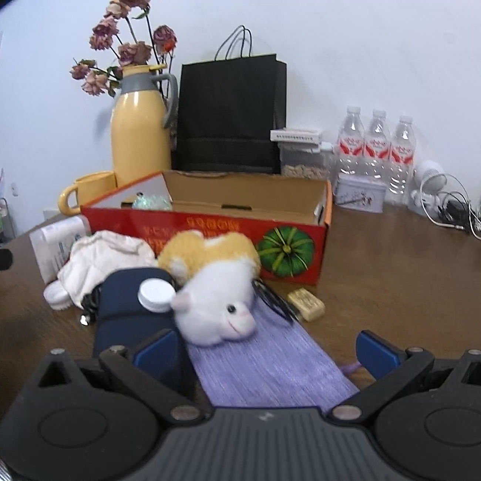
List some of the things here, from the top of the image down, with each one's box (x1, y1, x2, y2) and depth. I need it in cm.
- black paper bag: [175, 54, 286, 173], 55.3 cm
- yellow thermos jug: [111, 65, 178, 187], 47.4 cm
- clear water bottle: [337, 106, 364, 174], 57.0 cm
- clear water bottle: [364, 110, 391, 180], 55.6 cm
- clear water bottle: [385, 115, 416, 204], 55.9 cm
- white round cap: [320, 141, 334, 152], 51.3 cm
- red cardboard box: [82, 171, 332, 284], 48.7 cm
- white plastic bottle: [30, 215, 91, 284], 26.0 cm
- white cloth: [57, 231, 157, 308], 25.7 cm
- plush cat toy: [158, 231, 260, 346], 19.7 cm
- dark blue case: [92, 268, 195, 394], 10.3 cm
- white round cap: [138, 278, 175, 313], 20.2 cm
- black eyeglasses: [252, 279, 299, 325], 24.9 cm
- white round cap: [43, 280, 73, 311], 22.8 cm
- yellow soap bar: [287, 288, 325, 322], 24.7 cm
- purple cloth: [188, 299, 358, 412], 19.6 cm

